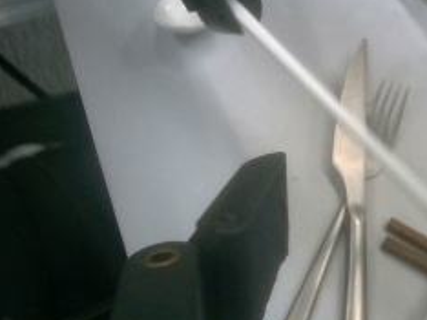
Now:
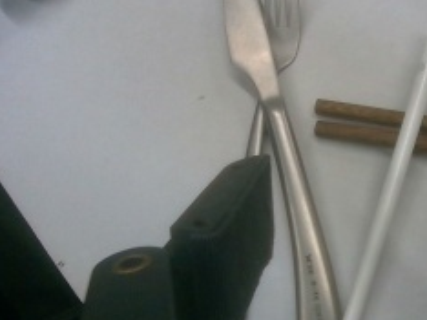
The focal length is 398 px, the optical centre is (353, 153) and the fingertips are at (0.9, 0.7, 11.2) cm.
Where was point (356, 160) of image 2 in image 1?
[409, 281]
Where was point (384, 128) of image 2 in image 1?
out of view
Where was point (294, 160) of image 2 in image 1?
[361, 263]
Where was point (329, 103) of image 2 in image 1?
[400, 224]
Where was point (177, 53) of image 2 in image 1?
[285, 133]
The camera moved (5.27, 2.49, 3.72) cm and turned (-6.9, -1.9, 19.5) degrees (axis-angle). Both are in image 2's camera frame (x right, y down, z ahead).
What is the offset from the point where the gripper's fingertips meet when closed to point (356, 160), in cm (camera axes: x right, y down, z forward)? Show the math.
In image 1: (409, 281)
Lens distortion: small
Corrected for the turn = (409, 281) rotated by (6.9, 1.9, -19.5) degrees = (451, 204)
Parallax in x = 451 − 356 = 95 px
Pixels from centre = 451 − 353 = 98 px
Depth = (focal length × move right − pixels from centre × move ahead) / parallax = (398 × 5.27 − 98 × 3.72) / 95 = (2097.46 − 364.56) / 95 = 1732.9 / 95 = 18.2 cm
Right of the camera = (x − centre x) × depth / focal length = (356 − 353) × 18.2 / 398 = 0.1 cm
Down from the camera = (y − centre y) × depth / focal length = (160 − 153) × 18.2 / 398 = 0.3 cm
Offset = (right, down, depth) − fingertips = (0.1, 0.3, 18.2) − (0.9, 0.7, 11.2) = (-0.8, -0.4, 7.0) cm
Is that point where the fingertips would close? no
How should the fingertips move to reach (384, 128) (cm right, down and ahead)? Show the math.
In image 1: out of view, so can't triangulate
Depth by eye ≈ 18.2 cm
Right of the camera = (x − centre x) × depth / focal length = (384 − 353) × 18.2 / 398 = 1.4 cm
Down from the camera = (y − centre y) × depth / focal length = (128 − 153) × 18.2 / 398 = -1.1 cm
Offset = (right, down, depth) − fingertips = (1.4, -1.1, 18.2) − (0.9, 0.7, 11.2) = (0.5, -1.8, 7.0) cm
Is that point where the fingertips would close? no
